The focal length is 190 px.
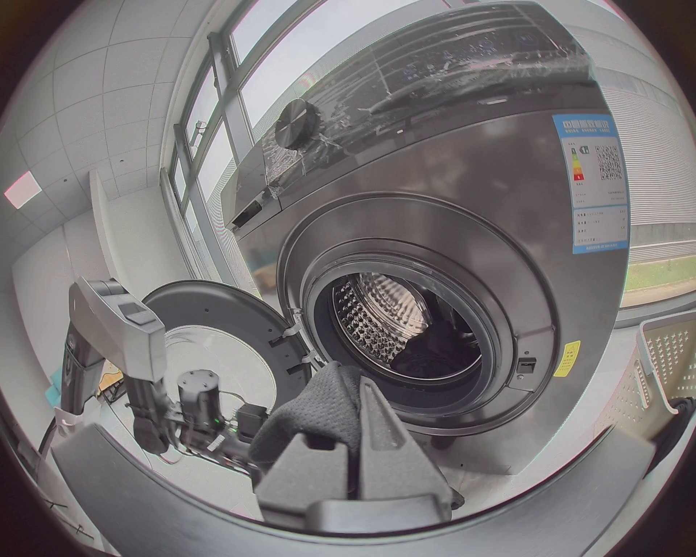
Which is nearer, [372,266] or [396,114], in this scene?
[396,114]

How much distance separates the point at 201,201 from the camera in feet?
6.552

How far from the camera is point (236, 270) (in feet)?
7.051

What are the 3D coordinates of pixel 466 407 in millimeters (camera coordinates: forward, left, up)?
(231, -186, -204)

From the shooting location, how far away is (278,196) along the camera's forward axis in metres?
0.239

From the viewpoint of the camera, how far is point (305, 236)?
25.8 cm

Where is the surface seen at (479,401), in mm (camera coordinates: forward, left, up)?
(213, -194, -183)

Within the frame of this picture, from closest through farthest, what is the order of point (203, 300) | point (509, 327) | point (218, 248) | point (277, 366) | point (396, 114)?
point (396, 114) → point (509, 327) → point (203, 300) → point (277, 366) → point (218, 248)

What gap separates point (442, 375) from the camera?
34.1cm

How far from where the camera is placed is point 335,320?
415 mm

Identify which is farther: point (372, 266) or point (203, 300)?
point (203, 300)

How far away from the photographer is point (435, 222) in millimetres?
159

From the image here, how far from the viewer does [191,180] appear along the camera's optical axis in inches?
74.32

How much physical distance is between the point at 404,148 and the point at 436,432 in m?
0.470

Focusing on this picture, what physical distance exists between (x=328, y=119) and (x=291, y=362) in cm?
41.1

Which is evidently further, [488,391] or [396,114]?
[488,391]

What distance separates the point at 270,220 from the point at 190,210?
338.3 cm

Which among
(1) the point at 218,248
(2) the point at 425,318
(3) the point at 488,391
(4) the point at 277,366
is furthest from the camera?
(1) the point at 218,248

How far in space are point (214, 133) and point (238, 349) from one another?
2.108 m

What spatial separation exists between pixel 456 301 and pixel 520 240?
0.282 ft

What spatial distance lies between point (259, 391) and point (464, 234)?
0.460 metres

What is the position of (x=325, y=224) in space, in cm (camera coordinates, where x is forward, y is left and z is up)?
(23.0, 2.8, 6.7)

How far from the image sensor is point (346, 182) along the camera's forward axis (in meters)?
0.183
